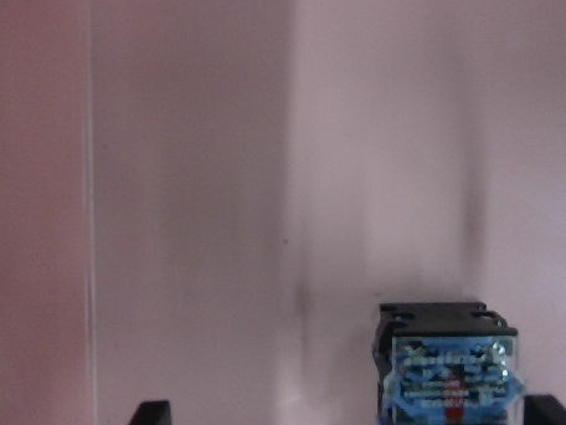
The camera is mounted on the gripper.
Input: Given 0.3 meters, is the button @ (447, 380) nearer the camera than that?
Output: Yes
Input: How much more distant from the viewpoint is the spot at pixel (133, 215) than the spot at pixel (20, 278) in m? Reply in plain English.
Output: The spot at pixel (133, 215) is farther by 0.029 meters.
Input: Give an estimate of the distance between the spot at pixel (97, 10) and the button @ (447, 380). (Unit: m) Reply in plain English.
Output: Approximately 0.136 meters.
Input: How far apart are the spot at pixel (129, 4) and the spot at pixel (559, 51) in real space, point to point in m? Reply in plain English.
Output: Around 0.120 meters.
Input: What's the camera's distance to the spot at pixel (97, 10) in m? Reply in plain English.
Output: Roughly 0.160 meters from the viewpoint.
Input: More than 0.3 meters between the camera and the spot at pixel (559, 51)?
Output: No
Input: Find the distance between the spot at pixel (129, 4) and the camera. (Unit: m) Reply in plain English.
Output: The depth is 0.159 meters.
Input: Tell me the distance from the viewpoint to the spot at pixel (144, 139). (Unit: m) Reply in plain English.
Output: Estimated at 0.165 meters.
